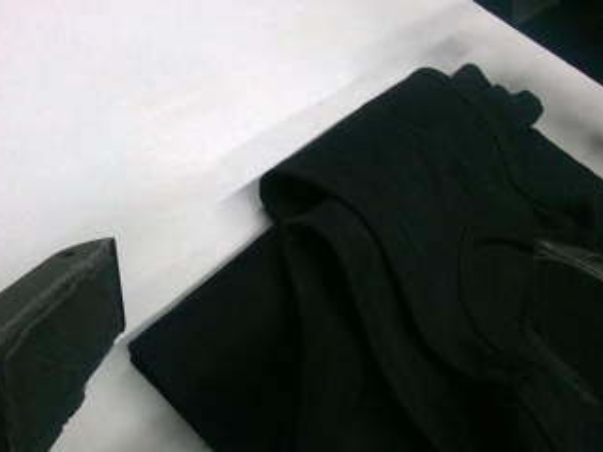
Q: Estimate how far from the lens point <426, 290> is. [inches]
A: 7.4 inches
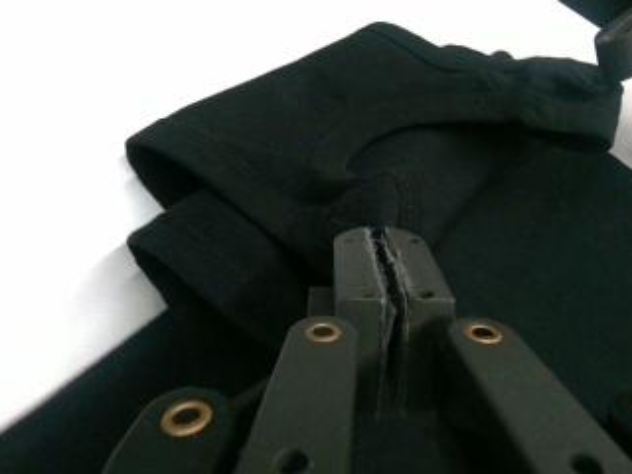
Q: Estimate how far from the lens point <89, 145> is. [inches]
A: 7.5 inches
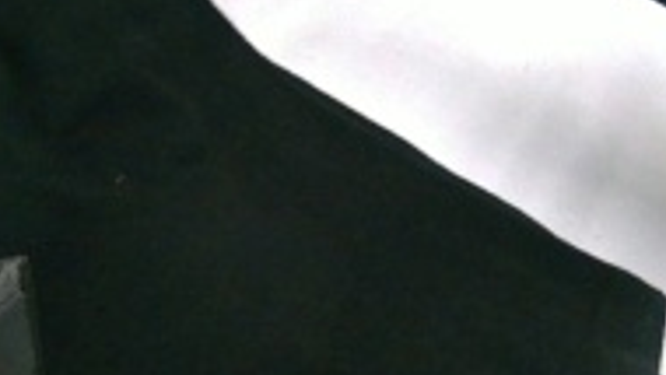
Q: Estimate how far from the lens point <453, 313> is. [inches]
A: 9.8 inches
